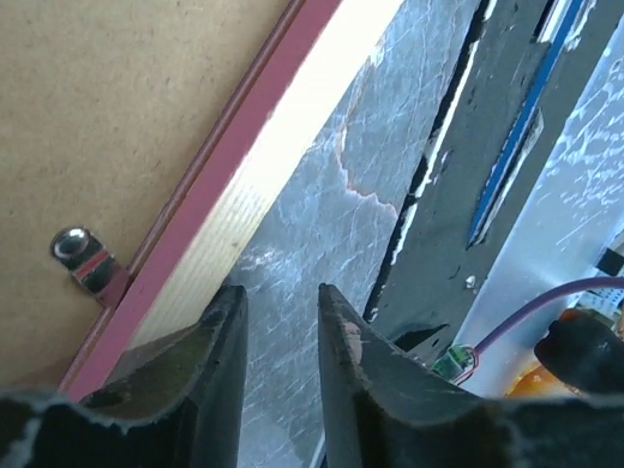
Find how much deeper the surface at 295,437 is than the surface at 136,177 in this image. Measure in cm. Number only. 15.2
What is the distance between the camera and the metal clip in cm? Number only. 10.3
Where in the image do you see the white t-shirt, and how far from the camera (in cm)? Can't see any white t-shirt
How far away does the surface at 407,377 sit from the point where this was shot in cm? Number only. 8.2
